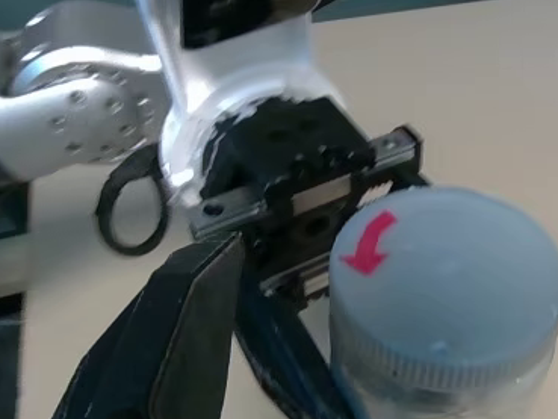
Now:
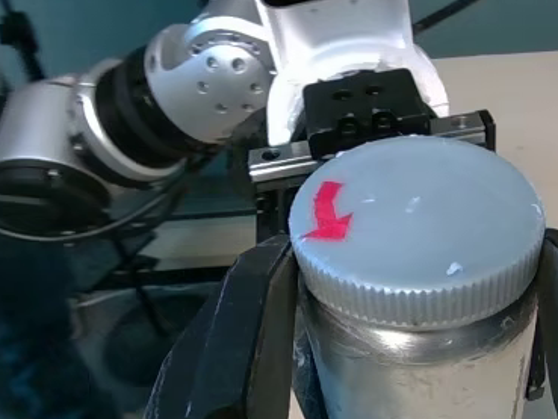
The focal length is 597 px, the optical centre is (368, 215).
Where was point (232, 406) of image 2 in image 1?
on the gripper
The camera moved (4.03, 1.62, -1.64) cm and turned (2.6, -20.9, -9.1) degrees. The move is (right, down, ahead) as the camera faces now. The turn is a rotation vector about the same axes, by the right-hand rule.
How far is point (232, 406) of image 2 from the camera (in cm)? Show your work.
Same point in image 1: it moves with the camera, so can't triangulate
Depth ≈ 8.1 cm
